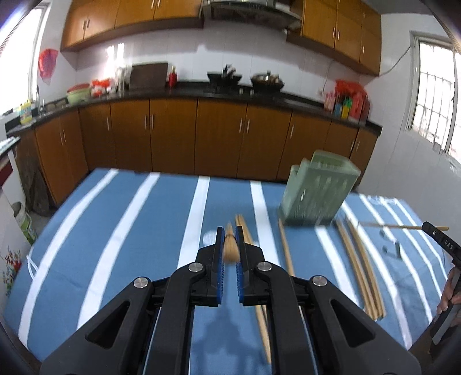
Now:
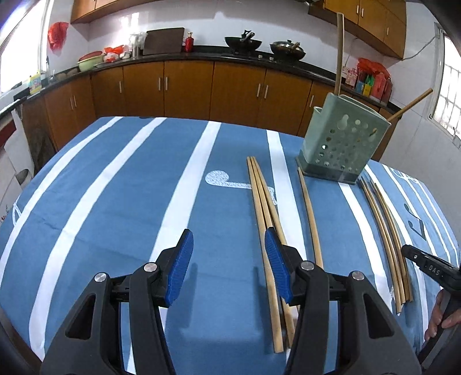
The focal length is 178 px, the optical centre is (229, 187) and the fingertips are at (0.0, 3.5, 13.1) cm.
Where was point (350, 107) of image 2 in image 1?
[321, 170]
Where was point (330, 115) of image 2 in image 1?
[304, 180]
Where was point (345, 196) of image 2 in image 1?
[320, 240]
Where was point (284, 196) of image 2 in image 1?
[267, 250]
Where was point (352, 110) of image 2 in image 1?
[323, 171]
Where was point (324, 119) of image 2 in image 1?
[299, 182]
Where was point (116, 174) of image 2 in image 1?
[126, 238]
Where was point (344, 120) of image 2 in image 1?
[316, 181]
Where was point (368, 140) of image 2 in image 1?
[339, 191]
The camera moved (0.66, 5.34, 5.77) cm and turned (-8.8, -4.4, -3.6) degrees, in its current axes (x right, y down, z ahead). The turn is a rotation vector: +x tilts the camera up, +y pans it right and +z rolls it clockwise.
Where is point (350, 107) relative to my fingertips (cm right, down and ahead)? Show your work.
In image 1: (321, 170)
Lens distortion: too large to triangulate
Depth: about 18.5 cm
Right of the camera: about 16.5 cm
Down from the camera: about -10.9 cm
From the fingertips = (right, down, depth) - fingertips = (16.5, -10.9, 18.5) - (0.0, 3.5, 13.1) = (16.5, -14.4, 5.4) cm
Between the fingers? no
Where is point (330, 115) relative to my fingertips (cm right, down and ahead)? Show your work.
In image 1: (304, 180)
Lens distortion: too large to triangulate
Depth: about 20.1 cm
Right of the camera: about 13.8 cm
Down from the camera: about -9.8 cm
From the fingertips = (right, down, depth) - fingertips = (13.8, -9.8, 20.1) - (0.0, 3.5, 13.1) = (13.8, -13.3, 7.0) cm
Between the fingers? no
